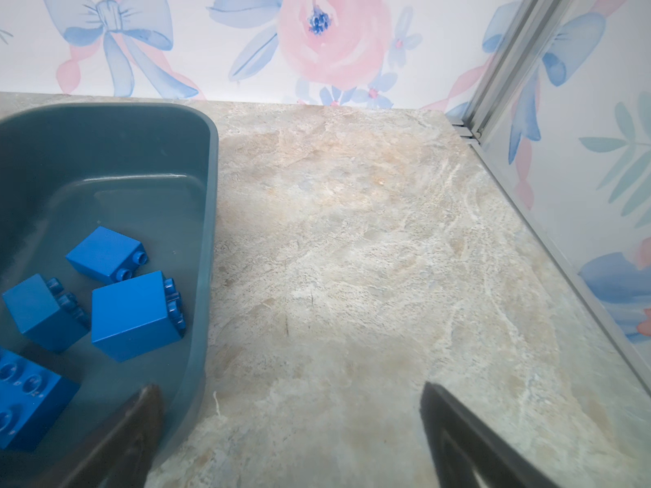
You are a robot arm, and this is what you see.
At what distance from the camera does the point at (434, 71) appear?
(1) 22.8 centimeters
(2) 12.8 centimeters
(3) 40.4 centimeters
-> 3
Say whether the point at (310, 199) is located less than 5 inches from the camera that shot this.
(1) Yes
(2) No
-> 2
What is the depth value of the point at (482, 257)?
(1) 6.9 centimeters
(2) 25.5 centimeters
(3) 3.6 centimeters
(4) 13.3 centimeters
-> 2
